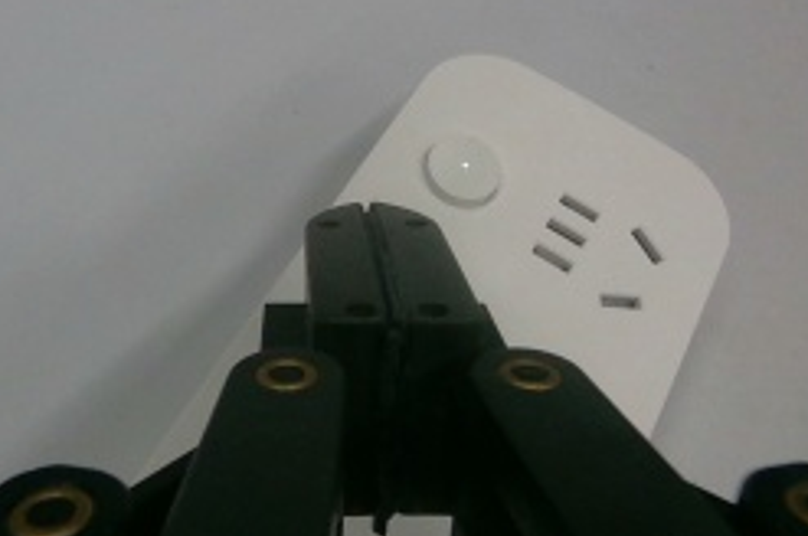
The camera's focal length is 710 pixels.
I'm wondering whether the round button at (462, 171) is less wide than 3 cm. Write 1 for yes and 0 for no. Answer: 1
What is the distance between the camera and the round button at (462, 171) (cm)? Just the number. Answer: 13.6
